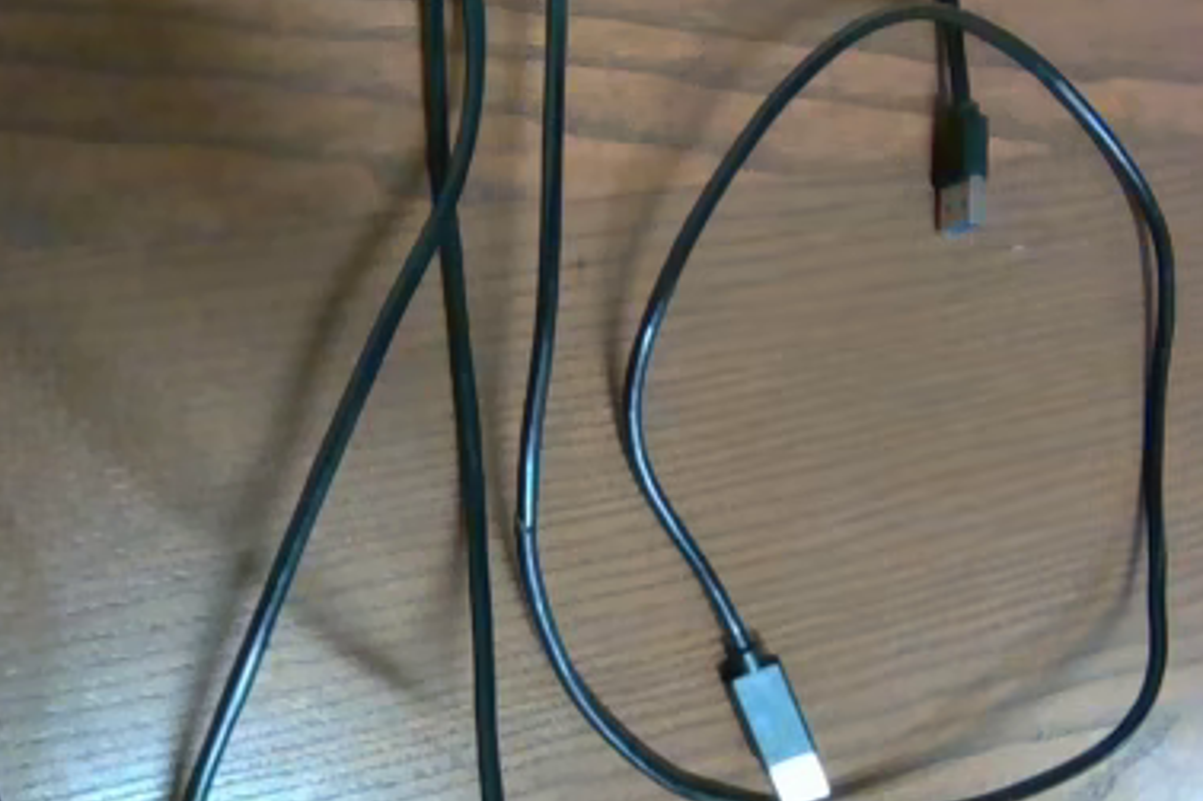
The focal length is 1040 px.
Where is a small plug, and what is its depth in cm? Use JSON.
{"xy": [962, 135], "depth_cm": 28.6}
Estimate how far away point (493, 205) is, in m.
0.24
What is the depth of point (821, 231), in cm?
27.7
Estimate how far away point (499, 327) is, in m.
0.24
